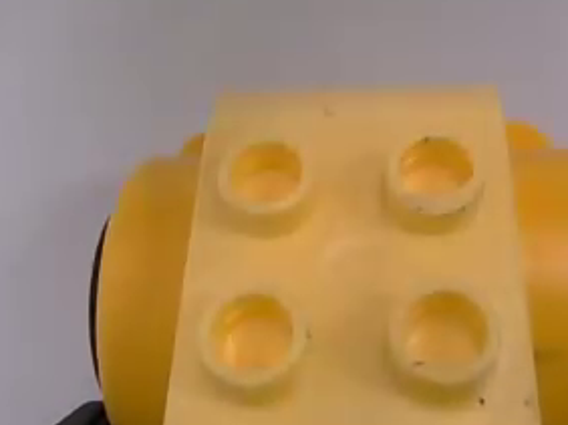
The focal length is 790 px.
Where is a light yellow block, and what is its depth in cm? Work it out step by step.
Location: (355, 309)
Edges: (188, 264), (520, 264)
Apparent size = 520 - 188 = 332 px
True size ≈ 3.1 cm
Distance from the camera = focal length · true size / apparent size = 790 · 3.1 / 332 = 7.4 cm
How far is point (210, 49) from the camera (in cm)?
14.3
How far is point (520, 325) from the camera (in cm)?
7.0
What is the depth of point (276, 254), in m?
0.073
